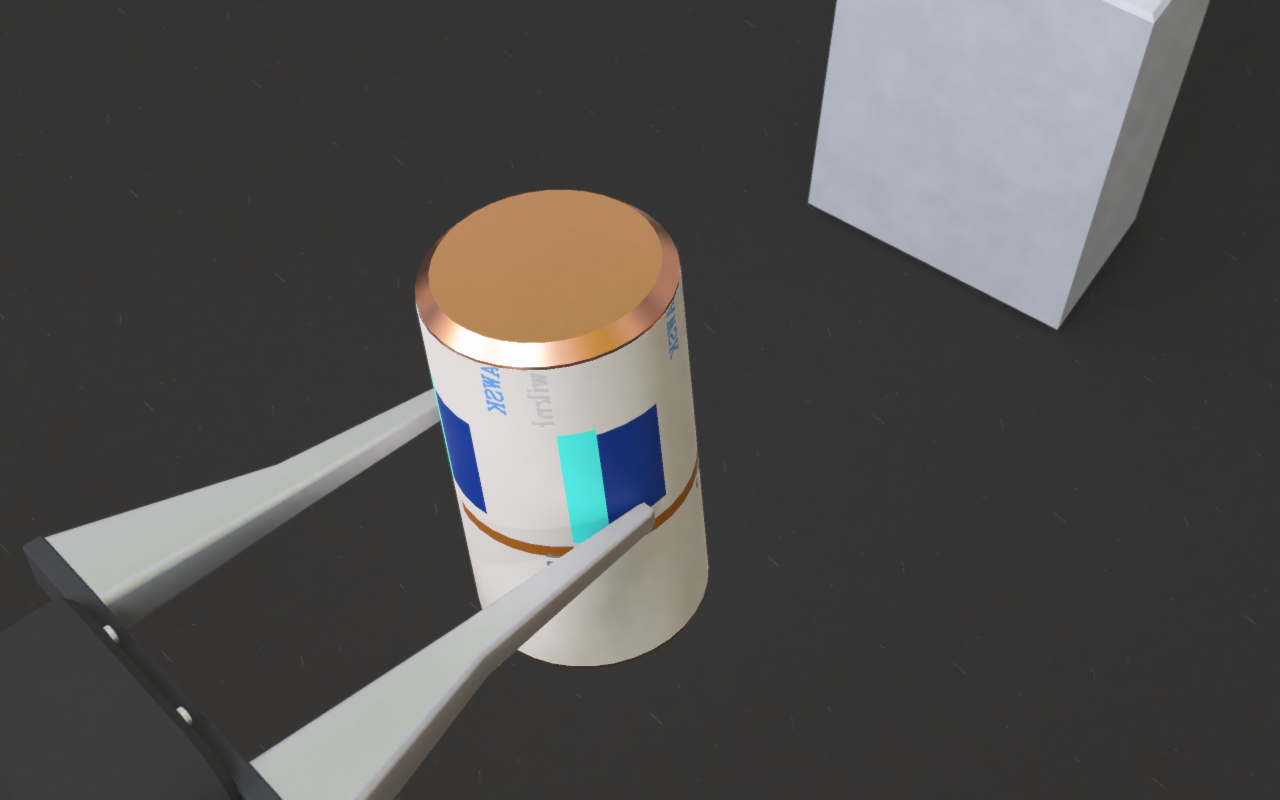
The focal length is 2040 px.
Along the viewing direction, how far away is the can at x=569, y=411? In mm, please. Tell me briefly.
Roughly 493mm from the viewpoint.
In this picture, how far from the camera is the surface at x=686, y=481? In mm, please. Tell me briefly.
Roughly 538mm from the viewpoint.
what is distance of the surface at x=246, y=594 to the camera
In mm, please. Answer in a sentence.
I'd say 1502mm.
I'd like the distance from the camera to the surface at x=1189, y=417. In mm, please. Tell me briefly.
Approximately 1621mm.
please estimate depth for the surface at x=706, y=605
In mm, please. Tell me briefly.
Estimated at 1508mm.
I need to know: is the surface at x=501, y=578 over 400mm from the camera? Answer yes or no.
Yes
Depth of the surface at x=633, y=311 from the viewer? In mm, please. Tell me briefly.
488mm from the camera.
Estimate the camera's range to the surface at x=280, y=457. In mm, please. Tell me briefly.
1574mm or so.
